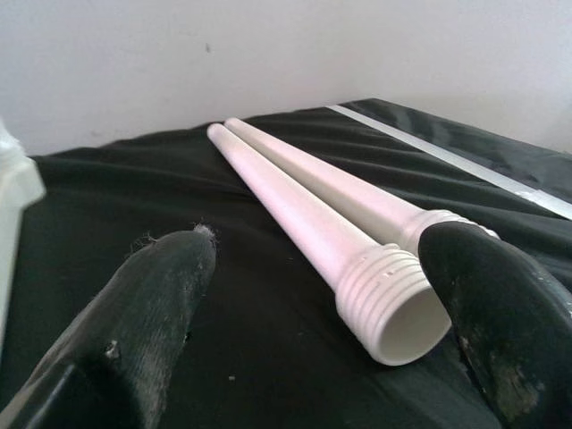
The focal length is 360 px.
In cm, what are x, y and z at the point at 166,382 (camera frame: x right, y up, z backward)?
(-2.3, -3.3, -6.9)

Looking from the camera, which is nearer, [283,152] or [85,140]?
[283,152]

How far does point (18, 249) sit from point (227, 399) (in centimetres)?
20.4

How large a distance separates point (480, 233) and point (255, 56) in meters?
0.505

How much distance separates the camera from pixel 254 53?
0.524 m

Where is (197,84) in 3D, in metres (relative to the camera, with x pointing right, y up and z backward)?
(-0.125, 0.176, -0.513)

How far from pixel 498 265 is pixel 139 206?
298 millimetres

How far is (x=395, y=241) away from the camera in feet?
0.613

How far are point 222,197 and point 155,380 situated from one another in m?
0.260

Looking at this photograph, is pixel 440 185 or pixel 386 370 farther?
pixel 440 185

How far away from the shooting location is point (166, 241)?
8.2cm

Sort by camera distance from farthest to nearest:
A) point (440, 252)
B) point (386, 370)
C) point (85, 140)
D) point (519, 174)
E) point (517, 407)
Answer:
point (85, 140) → point (519, 174) → point (386, 370) → point (440, 252) → point (517, 407)

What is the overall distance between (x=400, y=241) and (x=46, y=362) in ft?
0.528

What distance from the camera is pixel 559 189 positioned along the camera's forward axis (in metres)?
0.307

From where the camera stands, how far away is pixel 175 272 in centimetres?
7.6

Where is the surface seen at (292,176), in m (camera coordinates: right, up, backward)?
(0.006, 0.026, -0.290)

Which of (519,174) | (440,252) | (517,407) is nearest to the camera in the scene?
(517,407)

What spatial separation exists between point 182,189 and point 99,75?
25.1 centimetres

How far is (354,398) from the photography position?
0.155m

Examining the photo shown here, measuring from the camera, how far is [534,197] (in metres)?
0.292

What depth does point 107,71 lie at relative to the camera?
0.473 m

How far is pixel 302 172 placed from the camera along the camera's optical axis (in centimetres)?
28.2

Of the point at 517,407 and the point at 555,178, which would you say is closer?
the point at 517,407
